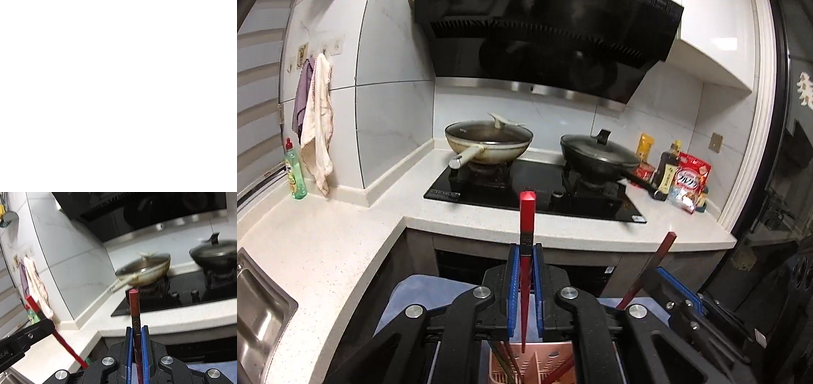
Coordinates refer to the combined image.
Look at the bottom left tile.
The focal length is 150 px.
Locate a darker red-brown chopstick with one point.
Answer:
(135, 311)

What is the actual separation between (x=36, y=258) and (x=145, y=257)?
0.569 m

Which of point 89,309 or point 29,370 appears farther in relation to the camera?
point 89,309

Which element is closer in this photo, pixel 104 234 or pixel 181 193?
pixel 181 193

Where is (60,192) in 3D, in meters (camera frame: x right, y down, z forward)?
(-0.345, -0.535, 0.688)

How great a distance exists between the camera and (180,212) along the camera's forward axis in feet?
2.524

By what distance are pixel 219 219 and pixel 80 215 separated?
881mm

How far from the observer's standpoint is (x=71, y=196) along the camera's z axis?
701mm

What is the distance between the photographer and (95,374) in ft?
0.217

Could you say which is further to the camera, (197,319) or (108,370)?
(197,319)

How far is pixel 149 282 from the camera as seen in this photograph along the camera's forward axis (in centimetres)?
74.2

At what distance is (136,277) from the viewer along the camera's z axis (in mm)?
707

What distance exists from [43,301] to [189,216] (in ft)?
3.188

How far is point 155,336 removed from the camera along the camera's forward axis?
587 mm

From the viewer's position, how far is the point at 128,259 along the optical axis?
113.0 centimetres

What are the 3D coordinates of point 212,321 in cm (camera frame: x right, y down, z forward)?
(33.2, 12.0, 45.2)

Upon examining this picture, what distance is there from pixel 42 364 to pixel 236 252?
3.202ft

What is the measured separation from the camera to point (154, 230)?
91.4cm
